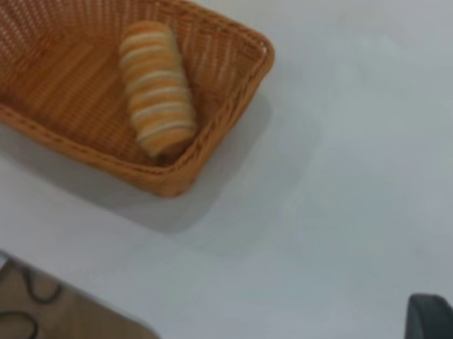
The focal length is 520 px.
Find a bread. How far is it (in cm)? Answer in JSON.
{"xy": [163, 116], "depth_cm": 50.3}
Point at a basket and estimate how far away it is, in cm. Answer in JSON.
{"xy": [62, 88], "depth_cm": 56.6}
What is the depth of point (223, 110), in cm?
46.5
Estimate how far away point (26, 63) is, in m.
0.57
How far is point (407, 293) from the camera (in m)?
0.49
